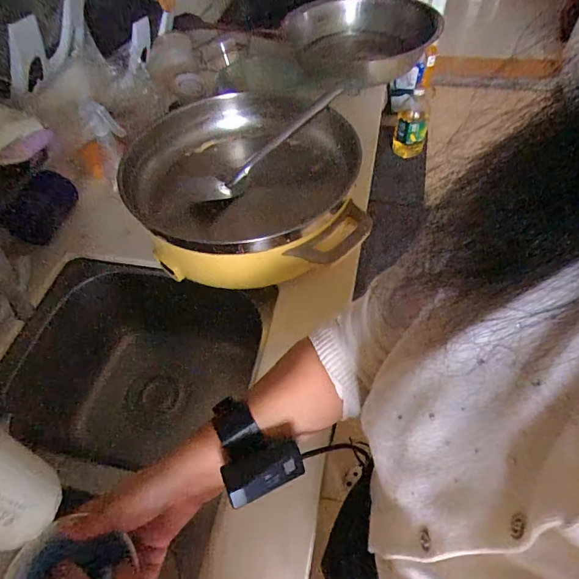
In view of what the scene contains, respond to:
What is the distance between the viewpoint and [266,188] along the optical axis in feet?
2.210

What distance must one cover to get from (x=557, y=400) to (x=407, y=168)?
2151 millimetres

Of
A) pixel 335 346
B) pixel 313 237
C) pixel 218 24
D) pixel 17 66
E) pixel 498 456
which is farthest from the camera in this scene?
pixel 218 24

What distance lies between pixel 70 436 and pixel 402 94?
2211 mm

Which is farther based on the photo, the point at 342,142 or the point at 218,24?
the point at 218,24

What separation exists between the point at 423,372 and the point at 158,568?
32.6 cm

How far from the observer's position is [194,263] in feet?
1.817

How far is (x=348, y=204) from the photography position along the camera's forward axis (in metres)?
0.574

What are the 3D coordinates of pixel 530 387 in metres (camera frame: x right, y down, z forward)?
(0.107, 0.044, 0.180)

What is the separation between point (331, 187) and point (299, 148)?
0.093 metres

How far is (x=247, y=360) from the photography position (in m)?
0.727

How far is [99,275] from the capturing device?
663 mm

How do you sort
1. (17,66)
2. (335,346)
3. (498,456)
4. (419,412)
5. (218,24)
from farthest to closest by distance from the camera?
(218,24)
(17,66)
(335,346)
(419,412)
(498,456)

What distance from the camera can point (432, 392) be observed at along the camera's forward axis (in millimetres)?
228

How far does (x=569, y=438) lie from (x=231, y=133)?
0.697 m

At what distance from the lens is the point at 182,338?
0.708 meters

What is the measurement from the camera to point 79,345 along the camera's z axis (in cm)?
65.4

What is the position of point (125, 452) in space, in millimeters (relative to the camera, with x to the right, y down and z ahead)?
(-265, 263, 652)

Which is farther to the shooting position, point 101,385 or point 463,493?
point 101,385

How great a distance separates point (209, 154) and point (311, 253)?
0.321 metres

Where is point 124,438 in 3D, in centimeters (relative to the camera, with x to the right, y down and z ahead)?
(-26.9, 24.3, 65.9)

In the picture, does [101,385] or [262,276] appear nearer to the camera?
[262,276]

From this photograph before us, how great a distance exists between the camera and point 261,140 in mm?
750
